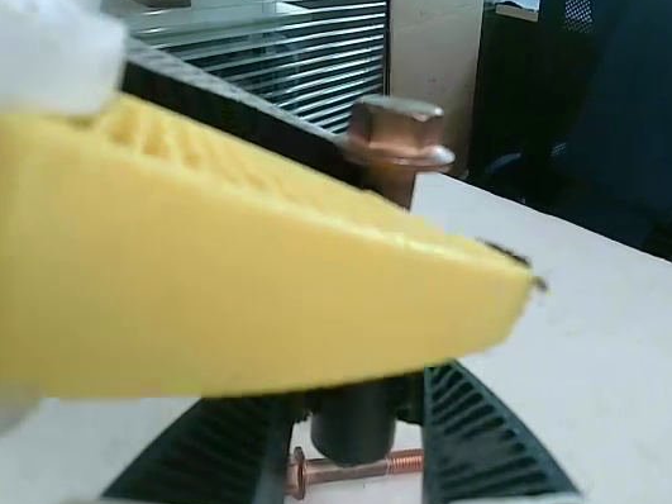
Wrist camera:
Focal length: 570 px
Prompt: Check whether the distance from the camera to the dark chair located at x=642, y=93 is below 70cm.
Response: Yes.

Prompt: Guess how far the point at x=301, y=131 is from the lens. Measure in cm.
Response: The distance between the lens and the point at x=301, y=131 is 9.6cm.

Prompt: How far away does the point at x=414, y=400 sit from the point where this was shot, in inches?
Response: The point at x=414, y=400 appears at a camera distance of 4.6in.

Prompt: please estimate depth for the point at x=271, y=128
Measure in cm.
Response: The depth of the point at x=271, y=128 is 9.4cm.

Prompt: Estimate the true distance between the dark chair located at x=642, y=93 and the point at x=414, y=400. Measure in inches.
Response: Measured point to point, the dark chair located at x=642, y=93 and the point at x=414, y=400 are 17.4in apart.

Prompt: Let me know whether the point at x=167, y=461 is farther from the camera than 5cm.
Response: Yes.

